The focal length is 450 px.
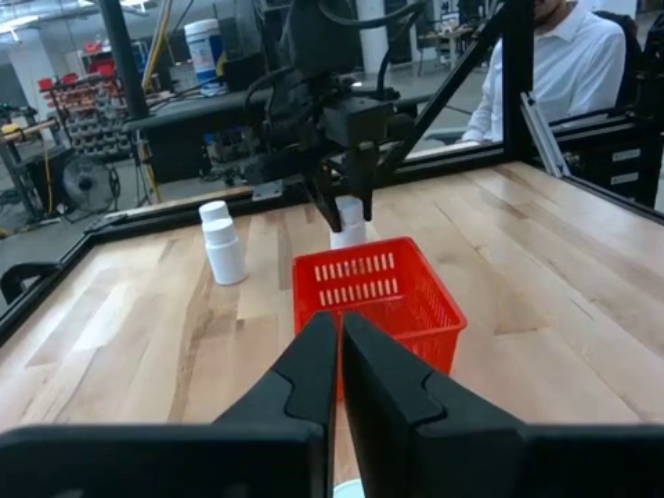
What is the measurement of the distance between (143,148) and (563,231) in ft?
3.145

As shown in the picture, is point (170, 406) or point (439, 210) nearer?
point (170, 406)

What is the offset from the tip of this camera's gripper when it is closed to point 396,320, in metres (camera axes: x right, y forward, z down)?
(0.053, 0.282, 0.041)

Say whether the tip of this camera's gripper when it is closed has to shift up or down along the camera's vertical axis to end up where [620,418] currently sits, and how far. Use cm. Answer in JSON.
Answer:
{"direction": "down", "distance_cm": 8.5}

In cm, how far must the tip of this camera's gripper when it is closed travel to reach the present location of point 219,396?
26.8

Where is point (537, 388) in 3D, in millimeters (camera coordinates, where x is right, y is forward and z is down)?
(139, 315, 95)

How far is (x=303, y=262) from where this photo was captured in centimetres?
41.2

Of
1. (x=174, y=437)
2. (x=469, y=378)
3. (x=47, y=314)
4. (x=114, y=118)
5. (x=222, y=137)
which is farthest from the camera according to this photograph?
(x=114, y=118)

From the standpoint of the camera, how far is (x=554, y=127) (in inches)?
32.77

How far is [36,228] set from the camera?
315.8cm

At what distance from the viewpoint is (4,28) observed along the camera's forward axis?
3.364 m

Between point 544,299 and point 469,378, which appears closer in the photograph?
point 469,378

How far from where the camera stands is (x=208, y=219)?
509 millimetres

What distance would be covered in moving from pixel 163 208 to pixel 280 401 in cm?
76.9

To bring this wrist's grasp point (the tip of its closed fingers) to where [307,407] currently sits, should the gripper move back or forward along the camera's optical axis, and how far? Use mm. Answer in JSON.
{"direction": "back", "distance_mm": 48}

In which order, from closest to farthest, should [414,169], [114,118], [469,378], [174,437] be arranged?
[174,437]
[469,378]
[414,169]
[114,118]

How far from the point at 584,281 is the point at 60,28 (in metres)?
4.351

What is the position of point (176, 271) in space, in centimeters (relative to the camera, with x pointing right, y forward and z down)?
(-20.6, 57.6, 3.0)

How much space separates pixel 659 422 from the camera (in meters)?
0.282

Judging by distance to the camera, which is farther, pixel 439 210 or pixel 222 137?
pixel 222 137

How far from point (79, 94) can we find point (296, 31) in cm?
363.2

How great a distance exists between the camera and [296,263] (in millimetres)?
405

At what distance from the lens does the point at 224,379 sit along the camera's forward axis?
36.1cm

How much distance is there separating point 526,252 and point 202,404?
1.151ft

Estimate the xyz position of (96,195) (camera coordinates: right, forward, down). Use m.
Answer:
(-1.792, 3.263, -0.405)

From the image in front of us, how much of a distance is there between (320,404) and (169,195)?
1.125m

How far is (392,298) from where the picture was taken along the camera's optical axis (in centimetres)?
41.4
